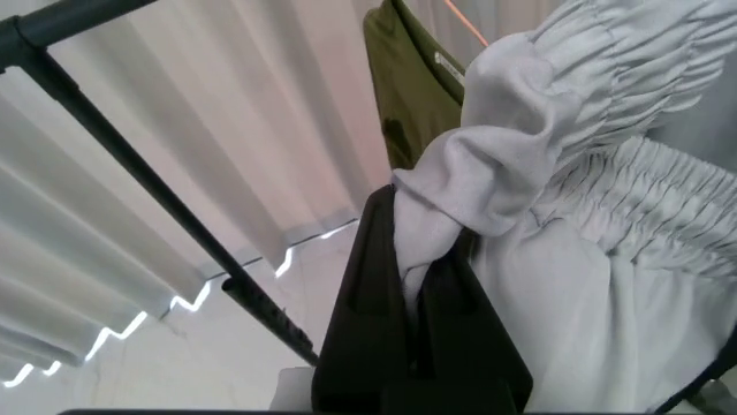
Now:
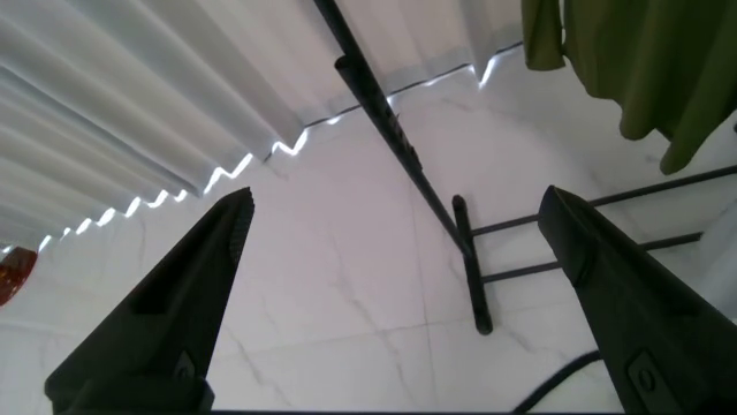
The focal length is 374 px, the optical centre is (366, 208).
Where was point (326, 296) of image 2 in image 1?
out of view
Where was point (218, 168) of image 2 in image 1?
[105, 329]
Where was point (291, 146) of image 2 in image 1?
[192, 302]
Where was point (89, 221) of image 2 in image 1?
out of view
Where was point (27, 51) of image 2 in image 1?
out of view
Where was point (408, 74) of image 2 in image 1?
[305, 229]
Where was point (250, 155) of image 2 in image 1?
[144, 313]
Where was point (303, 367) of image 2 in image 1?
out of view
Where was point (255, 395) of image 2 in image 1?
out of view
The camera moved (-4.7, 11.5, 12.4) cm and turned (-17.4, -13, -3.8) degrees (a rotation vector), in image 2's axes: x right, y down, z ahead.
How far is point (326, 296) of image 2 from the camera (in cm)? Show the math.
Same point in image 1: out of view, so can't triangulate
Depth by eye ≈ 120.2 cm
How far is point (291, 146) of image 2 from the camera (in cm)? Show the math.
Same point in image 1: (192, 302)
Lens distortion: small
With the camera's turn undone = (192, 302) rotated by (17.4, 13, 3.8) degrees = (288, 176)
Disparity in y = 176 - 146 = 30 px
Pixels from centre = 176 - 208 = -32 px
Depth = (focal length · move down - pixels from centre · move ahead) / disparity = (374 · 11.5 - (-32) · 12.4) / 30 = (4301 - (-396.8)) / 30 = 4697.8 / 30 = 156.6 cm
